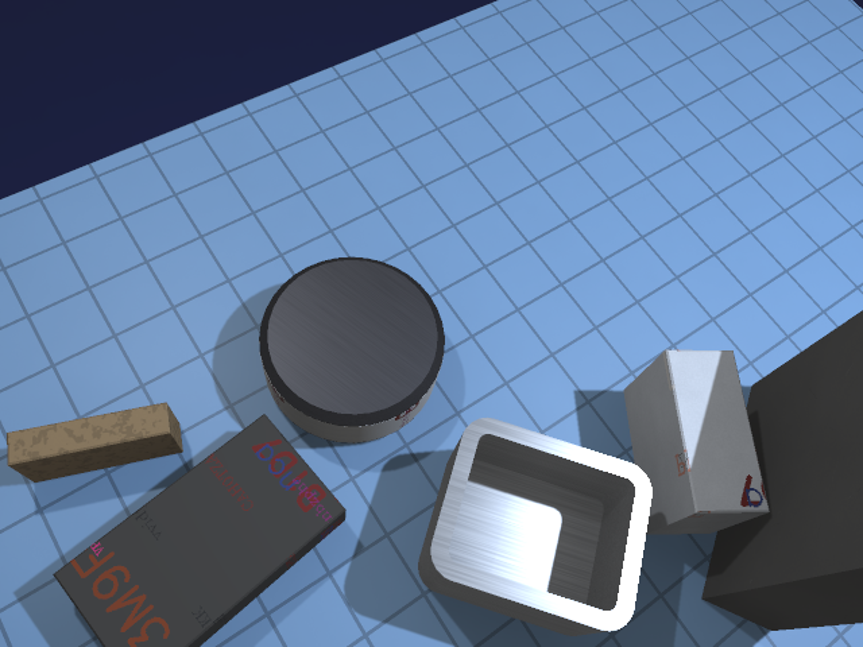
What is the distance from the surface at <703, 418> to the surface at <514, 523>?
roughly 0.096 m
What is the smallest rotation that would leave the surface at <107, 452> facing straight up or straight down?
roughly 89 deg
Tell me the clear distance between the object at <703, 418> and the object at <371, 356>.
roughly 0.097 m
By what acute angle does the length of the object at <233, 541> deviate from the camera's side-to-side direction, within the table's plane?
roughly 43 deg
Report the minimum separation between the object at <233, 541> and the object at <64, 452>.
roughly 0.016 m
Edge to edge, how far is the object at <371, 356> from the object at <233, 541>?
roughly 0.009 m
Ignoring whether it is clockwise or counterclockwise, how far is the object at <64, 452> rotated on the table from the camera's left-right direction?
roughly 14 deg
